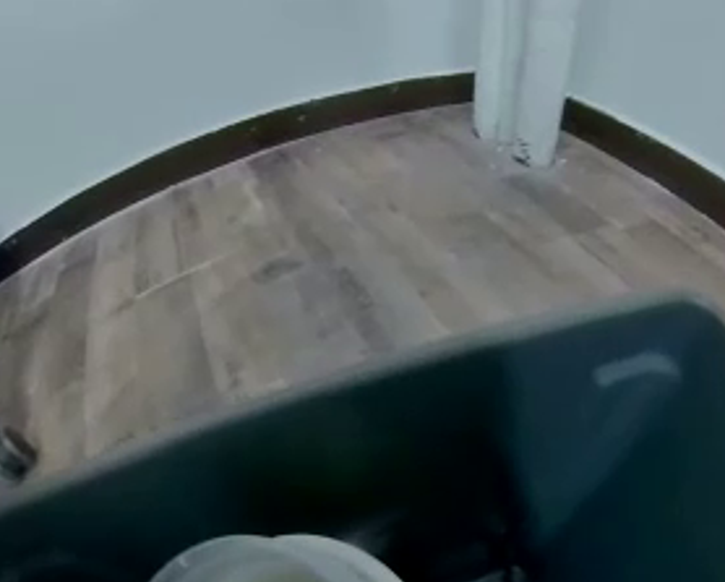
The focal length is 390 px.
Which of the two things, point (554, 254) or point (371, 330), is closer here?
point (371, 330)

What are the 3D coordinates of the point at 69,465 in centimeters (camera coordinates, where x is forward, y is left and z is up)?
(41.2, 37.4, -18.4)

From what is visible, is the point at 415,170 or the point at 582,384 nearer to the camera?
the point at 582,384

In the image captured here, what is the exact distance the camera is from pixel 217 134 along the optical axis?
3.223ft

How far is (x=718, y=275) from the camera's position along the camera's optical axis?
508 mm

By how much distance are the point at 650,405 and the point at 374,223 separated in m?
0.597

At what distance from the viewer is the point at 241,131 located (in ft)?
3.288

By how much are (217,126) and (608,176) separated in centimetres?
87.6

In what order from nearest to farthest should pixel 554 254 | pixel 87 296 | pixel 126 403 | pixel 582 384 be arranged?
pixel 582 384 → pixel 126 403 → pixel 554 254 → pixel 87 296

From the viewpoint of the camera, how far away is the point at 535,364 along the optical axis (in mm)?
99

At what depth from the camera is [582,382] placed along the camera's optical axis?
0.355ft

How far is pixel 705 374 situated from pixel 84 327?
78.1cm

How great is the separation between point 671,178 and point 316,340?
76.2 centimetres

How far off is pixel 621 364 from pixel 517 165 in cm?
79.7

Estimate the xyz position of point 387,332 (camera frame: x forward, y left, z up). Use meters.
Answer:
(0.486, -0.030, -0.049)

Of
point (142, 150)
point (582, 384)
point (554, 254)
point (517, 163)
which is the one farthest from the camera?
point (142, 150)

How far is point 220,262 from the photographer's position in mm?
676

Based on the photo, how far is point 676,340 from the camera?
0.335 ft

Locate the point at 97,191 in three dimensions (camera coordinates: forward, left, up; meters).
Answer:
(0.922, 0.624, 0.269)

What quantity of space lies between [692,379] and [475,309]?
0.399 m

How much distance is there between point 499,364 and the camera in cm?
9.6

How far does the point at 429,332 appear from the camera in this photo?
476 mm

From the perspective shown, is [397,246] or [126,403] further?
[397,246]
